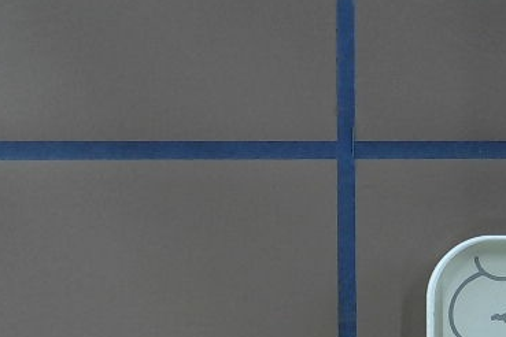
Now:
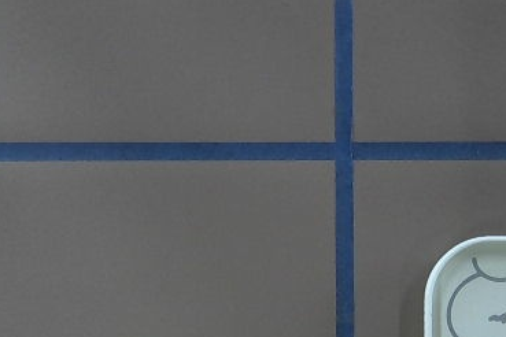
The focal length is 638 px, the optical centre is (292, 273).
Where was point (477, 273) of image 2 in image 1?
[479, 272]
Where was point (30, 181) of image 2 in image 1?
[32, 180]
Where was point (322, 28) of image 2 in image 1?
[325, 26]
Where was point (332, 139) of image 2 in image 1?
[334, 137]
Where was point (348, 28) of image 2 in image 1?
[351, 26]
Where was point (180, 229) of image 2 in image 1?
[182, 228]
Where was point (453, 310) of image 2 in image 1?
[455, 309]
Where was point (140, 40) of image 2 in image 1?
[142, 38]
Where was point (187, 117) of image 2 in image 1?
[189, 115]
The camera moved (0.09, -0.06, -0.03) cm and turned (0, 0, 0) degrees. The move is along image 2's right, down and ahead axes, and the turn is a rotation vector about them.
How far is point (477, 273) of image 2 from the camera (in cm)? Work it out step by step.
Match in image 1: (479, 272)
Lens distortion: small
Corrected for the turn = (479, 272) rotated by (0, 0, 0) degrees = (479, 272)
Parallax in x = 479 - 477 = 2 px, too small to triangulate
Estimated depth ≈ 35.2 cm
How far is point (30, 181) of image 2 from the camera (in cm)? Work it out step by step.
Match in image 1: (32, 180)
Lens distortion: small
Corrected for the turn = (32, 180) rotated by (0, 0, 0) degrees = (32, 180)
Parallax in x = 32 - 30 = 2 px, too small to triangulate
Estimated depth ≈ 34.4 cm
